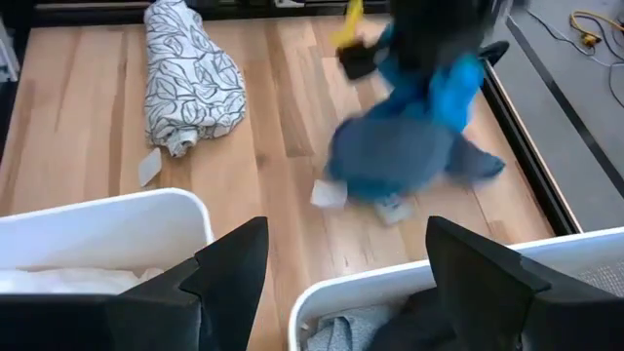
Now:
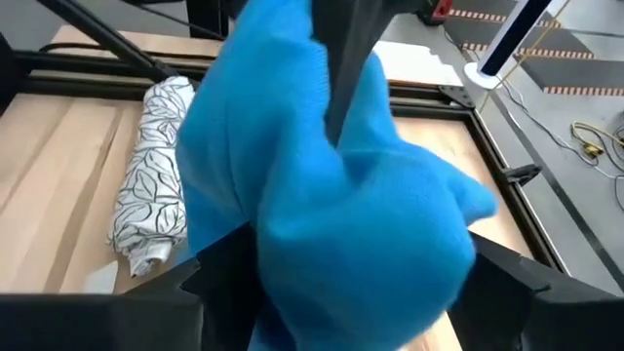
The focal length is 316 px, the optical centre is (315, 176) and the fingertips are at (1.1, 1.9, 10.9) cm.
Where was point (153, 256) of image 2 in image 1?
[185, 140]
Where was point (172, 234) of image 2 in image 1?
[195, 123]
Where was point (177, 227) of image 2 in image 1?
[199, 117]
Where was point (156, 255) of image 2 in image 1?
[187, 139]
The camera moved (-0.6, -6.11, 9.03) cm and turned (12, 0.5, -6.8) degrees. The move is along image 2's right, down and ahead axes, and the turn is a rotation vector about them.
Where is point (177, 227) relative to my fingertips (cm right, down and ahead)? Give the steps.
Same point in image 1: (199, 117)
Lens distortion: small
Without the rotation = (199, 117) rotated by (-12, -0.5, 6.8) degrees = (202, 170)
Disparity in y = 170 − 227 = -57 px
Pixels from centre = 170 − 176 = -6 px
Depth = (focal length × move down − pixels from centre × move ahead) / disparity = (316 × (-6.11) − (-6) × 9.03) / (-57) = (-1930.76 − (-54.18)) / (-57) = -1876.58 / (-57) = 32.9 cm
Right of the camera = (x − centre x) × depth / focal length = (177 − 315) × 32.9 / 316 = -14.4 cm
Down from the camera = (y − centre y) × depth / focal length = (227 − 176) × 32.9 / 316 = 5.3 cm
From the fingertips = (right, down, depth) − fingertips = (-14.4, 5.3, 32.9) − (1.1, 1.9, 10.9) = (-15.5, 3.4, 22.0) cm
Between the fingers? no
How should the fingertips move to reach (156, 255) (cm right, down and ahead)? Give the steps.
Same point in image 1: (187, 139)
Lens distortion: small
Without the rotation = (187, 139) rotated by (-12, -0.5, 6.8) degrees = (186, 190)
Disparity in y = 190 − 255 = -65 px
Pixels from centre = 190 − 176 = 14 px
Depth = (focal length × move down − pixels from centre × move ahead) / disparity = (316 × (-6.11) − 14 × 9.03) / (-65) = (-1930.76 − 126.42) / (-65) = -2057.18 / (-65) = 31.6 cm
Right of the camera ≈ -16.0 cm
Down from the camera ≈ 8.0 cm
From the fingertips = (right, down, depth) − fingertips = (-16.0, 8.0, 31.6) − (1.1, 1.9, 10.9) = (-17.1, 6.1, 20.7) cm
Between the fingers? no
